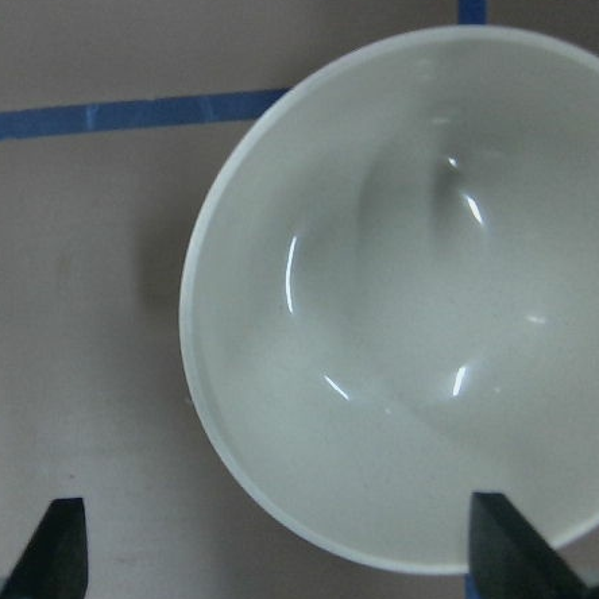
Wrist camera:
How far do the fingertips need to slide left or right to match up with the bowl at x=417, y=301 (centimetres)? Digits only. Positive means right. +5.9
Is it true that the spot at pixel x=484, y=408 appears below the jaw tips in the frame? no
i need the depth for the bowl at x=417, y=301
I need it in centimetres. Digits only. 23.4
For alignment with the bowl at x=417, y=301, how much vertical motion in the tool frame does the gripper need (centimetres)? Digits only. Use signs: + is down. -4.2
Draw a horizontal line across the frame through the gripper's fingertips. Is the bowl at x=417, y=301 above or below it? above
